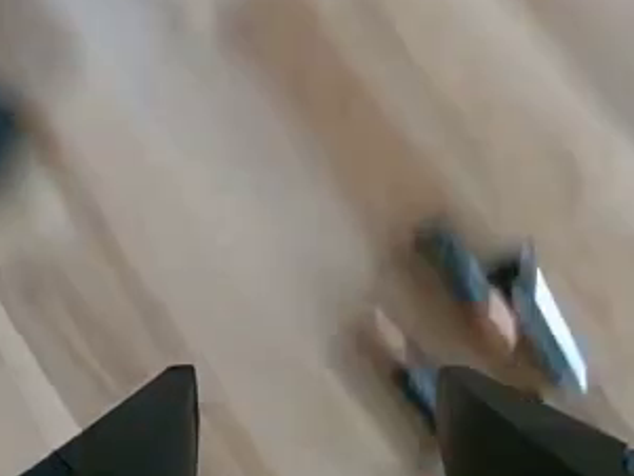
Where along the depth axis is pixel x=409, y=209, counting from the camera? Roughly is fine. 25 cm.
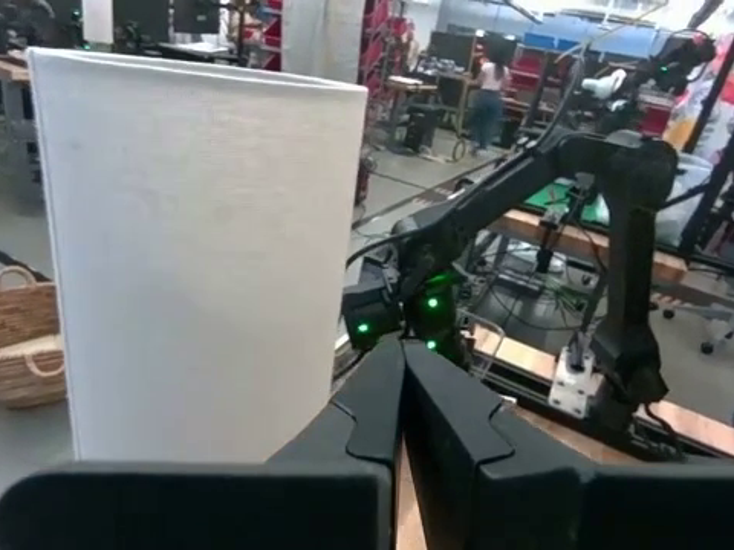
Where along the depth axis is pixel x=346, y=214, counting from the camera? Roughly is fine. 25 cm.
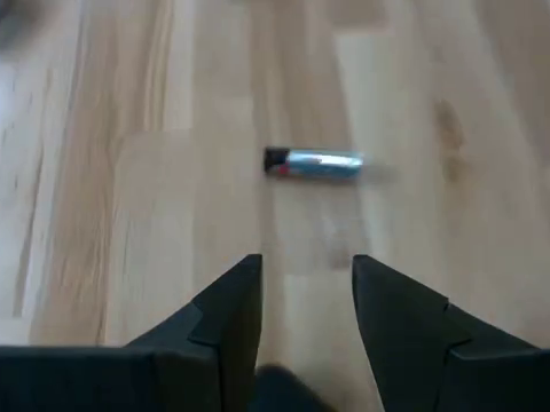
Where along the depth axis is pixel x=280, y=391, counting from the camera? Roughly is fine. 15 cm.
